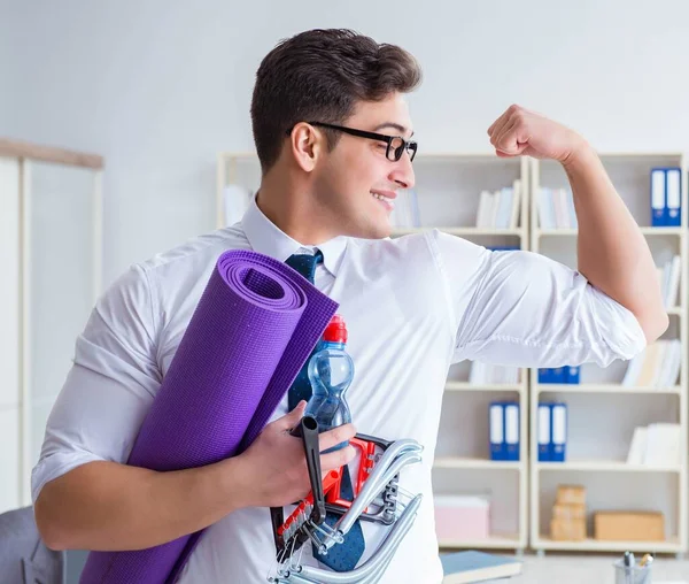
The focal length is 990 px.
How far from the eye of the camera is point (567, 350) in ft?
4.30

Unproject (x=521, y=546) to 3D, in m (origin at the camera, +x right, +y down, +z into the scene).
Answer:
(0.91, 1.31, 5.10)

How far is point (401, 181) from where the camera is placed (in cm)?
131

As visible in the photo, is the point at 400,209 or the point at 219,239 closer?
the point at 219,239

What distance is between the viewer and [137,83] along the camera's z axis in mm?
5480

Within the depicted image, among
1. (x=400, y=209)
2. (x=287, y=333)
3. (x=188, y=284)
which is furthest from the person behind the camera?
(x=400, y=209)

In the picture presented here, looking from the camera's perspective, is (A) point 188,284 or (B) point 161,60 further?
(B) point 161,60

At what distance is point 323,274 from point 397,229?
388 centimetres

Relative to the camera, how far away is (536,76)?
530cm

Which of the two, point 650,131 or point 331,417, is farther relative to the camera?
point 650,131

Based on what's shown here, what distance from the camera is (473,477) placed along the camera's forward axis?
539cm

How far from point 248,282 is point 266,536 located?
320 millimetres

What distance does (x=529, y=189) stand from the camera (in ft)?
16.9

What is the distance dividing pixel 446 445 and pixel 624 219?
4210mm

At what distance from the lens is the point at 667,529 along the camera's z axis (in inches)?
206

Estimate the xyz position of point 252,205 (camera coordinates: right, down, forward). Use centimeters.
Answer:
(-13, -12, 137)

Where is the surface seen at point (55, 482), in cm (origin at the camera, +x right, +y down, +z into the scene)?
(-33, 22, 114)

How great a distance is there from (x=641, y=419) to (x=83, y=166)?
324 cm

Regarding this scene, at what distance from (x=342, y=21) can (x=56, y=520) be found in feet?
15.0

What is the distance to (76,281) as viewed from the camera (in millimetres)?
5168

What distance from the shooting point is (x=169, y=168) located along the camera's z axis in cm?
547

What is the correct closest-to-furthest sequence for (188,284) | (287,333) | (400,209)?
(287,333), (188,284), (400,209)

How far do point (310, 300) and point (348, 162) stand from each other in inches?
12.0
